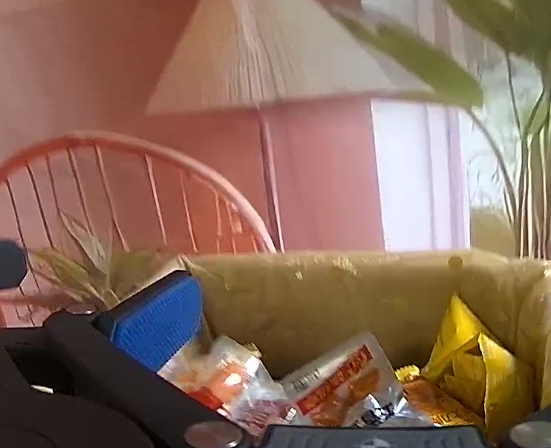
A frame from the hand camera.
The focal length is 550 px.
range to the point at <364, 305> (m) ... 0.41
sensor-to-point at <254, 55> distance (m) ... 0.50
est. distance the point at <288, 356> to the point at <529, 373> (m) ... 0.21
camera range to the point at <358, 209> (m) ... 0.56
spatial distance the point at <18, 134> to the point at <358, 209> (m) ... 0.38
